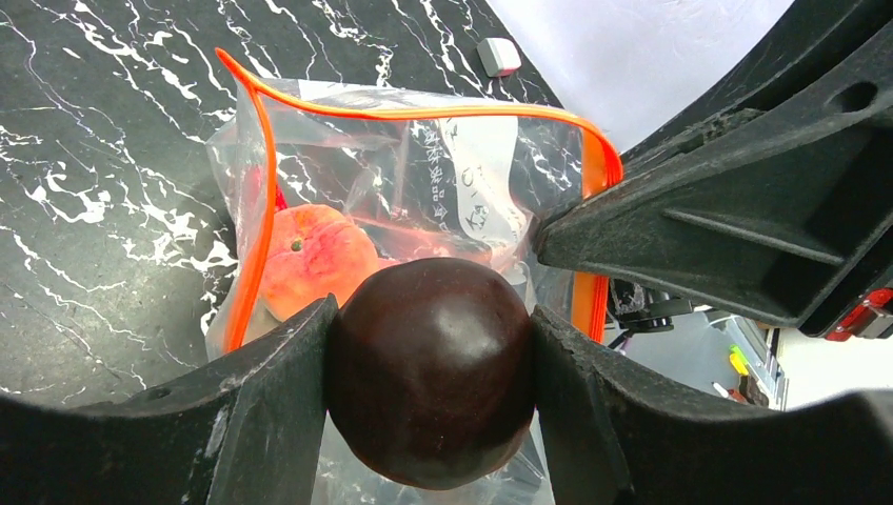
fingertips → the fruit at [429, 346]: 39 millimetres
